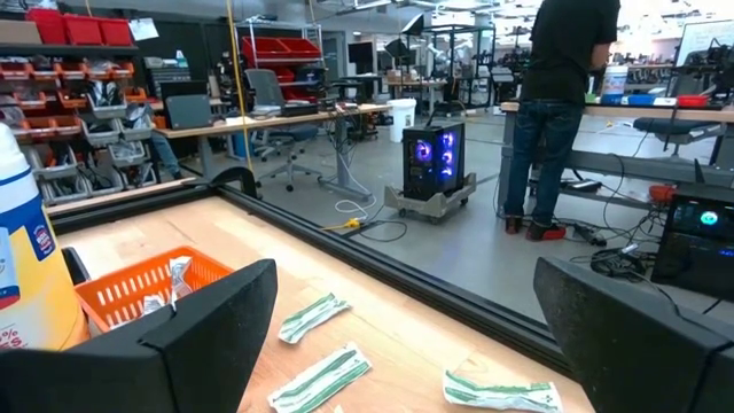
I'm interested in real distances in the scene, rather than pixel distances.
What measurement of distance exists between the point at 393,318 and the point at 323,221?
2.145 metres

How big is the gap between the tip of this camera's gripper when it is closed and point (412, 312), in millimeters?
297

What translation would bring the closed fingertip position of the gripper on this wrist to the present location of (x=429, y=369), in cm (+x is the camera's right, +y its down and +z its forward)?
(4.0, 11.6, 19.8)

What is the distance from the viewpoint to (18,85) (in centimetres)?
171.7

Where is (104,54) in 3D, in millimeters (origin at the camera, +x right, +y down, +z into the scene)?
(-1312, -764, 1822)

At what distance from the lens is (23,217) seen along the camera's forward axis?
26.6cm

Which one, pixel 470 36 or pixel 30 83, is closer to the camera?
pixel 30 83

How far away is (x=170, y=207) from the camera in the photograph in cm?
72.8

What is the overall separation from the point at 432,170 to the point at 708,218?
4.464 feet

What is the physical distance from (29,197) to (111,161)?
2.047 metres

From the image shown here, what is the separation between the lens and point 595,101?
1.768 metres

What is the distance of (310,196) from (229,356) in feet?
9.708

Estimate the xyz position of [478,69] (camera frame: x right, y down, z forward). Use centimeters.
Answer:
(135.2, -169.6, 451.5)

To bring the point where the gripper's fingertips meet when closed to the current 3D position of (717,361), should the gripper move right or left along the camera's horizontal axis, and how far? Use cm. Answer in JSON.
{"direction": "right", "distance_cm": 4.3}

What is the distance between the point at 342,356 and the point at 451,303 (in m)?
0.126

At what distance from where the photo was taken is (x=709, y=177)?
1.635 meters

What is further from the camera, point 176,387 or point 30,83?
point 30,83

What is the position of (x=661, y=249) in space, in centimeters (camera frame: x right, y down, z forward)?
(134.5, 19.1, 168.2)

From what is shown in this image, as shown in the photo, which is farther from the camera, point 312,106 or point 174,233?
point 312,106

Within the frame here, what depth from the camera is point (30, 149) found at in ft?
5.784

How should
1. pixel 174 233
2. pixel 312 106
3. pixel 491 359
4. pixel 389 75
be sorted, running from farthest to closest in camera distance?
1. pixel 389 75
2. pixel 312 106
3. pixel 174 233
4. pixel 491 359

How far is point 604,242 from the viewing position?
6.617ft

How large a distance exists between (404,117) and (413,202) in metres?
1.287

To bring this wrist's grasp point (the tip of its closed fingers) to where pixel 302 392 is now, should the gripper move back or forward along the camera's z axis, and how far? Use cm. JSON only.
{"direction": "forward", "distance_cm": 19.1}

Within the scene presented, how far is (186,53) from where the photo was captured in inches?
140.46

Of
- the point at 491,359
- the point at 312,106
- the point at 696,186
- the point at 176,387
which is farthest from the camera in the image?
the point at 312,106

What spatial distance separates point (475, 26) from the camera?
4.410 metres
